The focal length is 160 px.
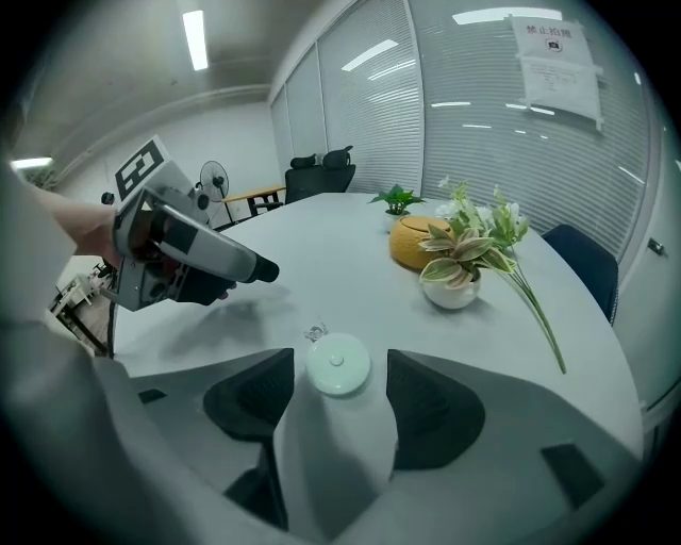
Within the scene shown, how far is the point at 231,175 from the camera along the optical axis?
8.930 ft

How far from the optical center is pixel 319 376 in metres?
0.109

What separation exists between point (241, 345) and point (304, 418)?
0.317ft

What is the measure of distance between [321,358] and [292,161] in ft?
7.159

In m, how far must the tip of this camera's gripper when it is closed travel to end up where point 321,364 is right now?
0.024

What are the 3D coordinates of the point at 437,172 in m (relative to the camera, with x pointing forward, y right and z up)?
(0.739, 0.556, 0.551)

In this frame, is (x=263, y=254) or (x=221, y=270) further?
(x=263, y=254)

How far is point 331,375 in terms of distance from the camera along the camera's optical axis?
10.8 centimetres

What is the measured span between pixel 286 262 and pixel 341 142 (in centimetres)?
155.0

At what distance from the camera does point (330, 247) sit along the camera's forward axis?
30.1cm

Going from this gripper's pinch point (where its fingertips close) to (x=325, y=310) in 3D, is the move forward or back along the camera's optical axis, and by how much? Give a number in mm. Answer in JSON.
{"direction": "forward", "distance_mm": 70}

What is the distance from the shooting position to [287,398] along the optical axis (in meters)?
0.081

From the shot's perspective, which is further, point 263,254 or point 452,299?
point 263,254

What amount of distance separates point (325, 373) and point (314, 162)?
80.83 inches

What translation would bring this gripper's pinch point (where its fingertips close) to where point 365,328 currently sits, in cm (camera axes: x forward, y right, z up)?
(4.7, 3.3, -0.4)

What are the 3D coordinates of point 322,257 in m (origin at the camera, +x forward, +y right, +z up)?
(0.274, -0.027, 0.024)

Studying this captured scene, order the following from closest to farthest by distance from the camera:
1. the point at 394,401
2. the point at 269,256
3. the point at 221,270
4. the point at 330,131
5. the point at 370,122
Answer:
the point at 394,401
the point at 221,270
the point at 269,256
the point at 370,122
the point at 330,131

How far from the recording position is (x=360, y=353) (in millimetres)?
121

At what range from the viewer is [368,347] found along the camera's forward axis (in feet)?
0.445

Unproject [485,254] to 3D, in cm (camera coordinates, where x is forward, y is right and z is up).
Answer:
(11.1, 12.8, 1.4)

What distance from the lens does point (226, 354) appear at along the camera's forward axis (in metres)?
0.132

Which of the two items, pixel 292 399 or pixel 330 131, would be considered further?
pixel 330 131

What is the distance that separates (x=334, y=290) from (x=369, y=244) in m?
0.138

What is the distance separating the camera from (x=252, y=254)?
0.362ft

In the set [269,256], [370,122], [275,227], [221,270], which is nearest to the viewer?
[221,270]

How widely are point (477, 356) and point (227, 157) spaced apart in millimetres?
4198

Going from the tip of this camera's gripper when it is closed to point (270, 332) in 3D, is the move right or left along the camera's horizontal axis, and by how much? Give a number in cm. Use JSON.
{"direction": "left", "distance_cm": 6.4}
